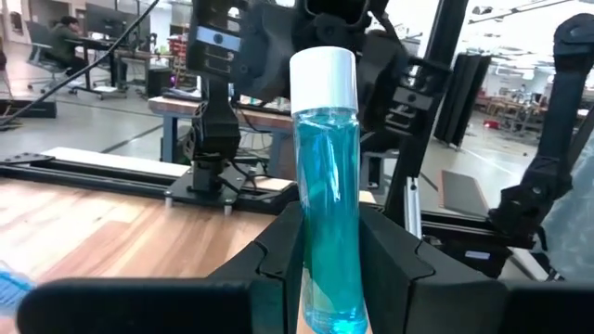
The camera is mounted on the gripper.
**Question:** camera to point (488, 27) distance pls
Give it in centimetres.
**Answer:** 453.9 cm.

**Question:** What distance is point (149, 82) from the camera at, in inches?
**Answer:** 188.8 in.

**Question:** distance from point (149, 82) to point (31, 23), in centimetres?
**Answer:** 161.7 cm.

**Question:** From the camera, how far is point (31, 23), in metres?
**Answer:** 4.161 m.

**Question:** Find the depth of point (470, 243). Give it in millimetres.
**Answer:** 567 mm.

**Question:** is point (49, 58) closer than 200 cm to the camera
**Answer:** No.

